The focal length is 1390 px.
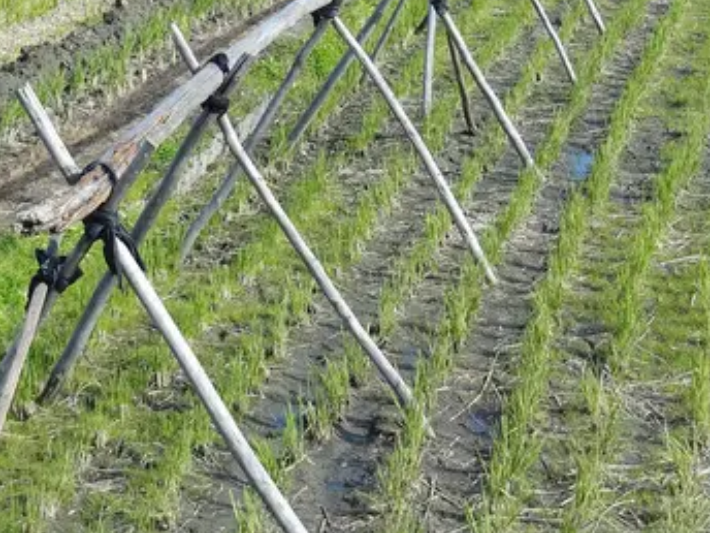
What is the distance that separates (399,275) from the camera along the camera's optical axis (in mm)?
5686

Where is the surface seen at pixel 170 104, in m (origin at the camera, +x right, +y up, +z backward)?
(-0.55, 0.48, -4.11)

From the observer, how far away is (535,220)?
20.6 feet

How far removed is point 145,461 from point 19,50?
14.9ft

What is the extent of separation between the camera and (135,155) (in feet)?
12.3

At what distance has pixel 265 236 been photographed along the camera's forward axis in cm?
603

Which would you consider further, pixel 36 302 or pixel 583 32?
pixel 583 32

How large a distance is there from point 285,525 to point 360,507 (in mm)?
663

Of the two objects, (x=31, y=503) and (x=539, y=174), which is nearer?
(x=31, y=503)

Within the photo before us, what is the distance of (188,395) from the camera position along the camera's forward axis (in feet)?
15.9

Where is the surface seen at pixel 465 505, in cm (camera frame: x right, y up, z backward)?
(33, -72, -419)

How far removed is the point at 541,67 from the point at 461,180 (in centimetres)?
202

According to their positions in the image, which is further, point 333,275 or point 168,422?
point 333,275

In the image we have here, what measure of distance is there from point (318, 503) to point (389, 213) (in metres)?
2.36

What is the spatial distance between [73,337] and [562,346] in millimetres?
1811

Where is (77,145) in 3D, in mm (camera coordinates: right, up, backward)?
(-1468, 639, -7309)

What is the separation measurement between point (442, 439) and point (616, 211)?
2.13m

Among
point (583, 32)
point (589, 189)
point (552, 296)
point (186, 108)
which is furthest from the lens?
point (583, 32)

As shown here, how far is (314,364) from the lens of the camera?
508cm

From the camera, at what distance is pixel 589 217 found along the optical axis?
624 cm

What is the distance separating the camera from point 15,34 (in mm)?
8714

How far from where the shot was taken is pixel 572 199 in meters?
6.34

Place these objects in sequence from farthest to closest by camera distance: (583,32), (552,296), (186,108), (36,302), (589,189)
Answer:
1. (583,32)
2. (589,189)
3. (552,296)
4. (186,108)
5. (36,302)
